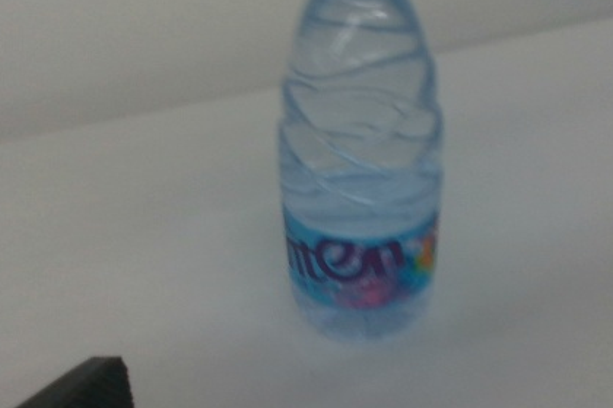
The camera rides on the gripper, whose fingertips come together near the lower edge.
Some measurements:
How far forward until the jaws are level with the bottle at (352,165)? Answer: 12.6 centimetres
